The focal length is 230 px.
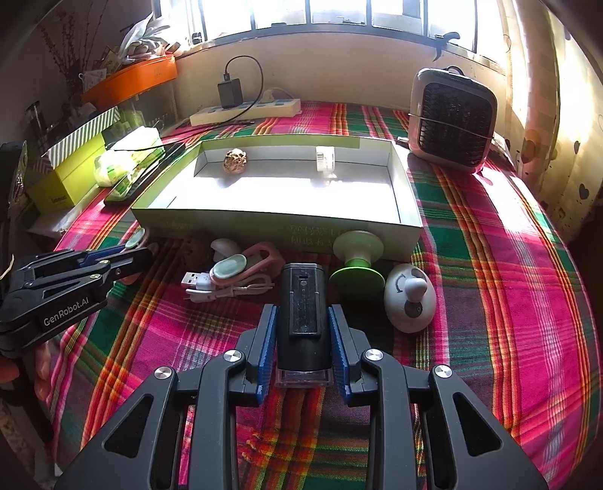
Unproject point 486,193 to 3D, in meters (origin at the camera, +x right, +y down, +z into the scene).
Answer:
(0.241, -0.076, 0.221)

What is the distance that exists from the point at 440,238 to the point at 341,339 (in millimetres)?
144

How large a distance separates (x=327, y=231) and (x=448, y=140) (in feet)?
0.730

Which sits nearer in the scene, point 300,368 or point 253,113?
point 300,368

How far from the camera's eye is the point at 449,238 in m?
0.175

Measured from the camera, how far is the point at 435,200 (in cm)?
21.0

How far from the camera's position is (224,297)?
15.2 centimetres

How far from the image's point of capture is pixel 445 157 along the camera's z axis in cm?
24.1

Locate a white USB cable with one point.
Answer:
(227,291)

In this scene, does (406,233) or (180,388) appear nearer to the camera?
(180,388)

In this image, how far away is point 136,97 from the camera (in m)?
0.349

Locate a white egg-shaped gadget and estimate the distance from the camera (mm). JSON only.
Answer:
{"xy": [408, 297], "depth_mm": 121}

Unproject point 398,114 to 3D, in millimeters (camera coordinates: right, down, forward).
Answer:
(225, -317, 428)

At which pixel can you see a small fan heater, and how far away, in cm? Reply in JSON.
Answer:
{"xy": [452, 117], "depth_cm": 20.0}

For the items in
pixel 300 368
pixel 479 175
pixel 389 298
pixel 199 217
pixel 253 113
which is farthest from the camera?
pixel 253 113

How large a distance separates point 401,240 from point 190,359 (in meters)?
0.159

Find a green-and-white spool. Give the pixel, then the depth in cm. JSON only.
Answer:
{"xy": [358, 259], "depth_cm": 13.6}

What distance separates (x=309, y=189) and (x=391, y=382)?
0.639ft

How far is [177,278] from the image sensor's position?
165mm

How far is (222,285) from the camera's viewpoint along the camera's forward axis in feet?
0.453

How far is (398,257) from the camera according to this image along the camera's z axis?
0.160m
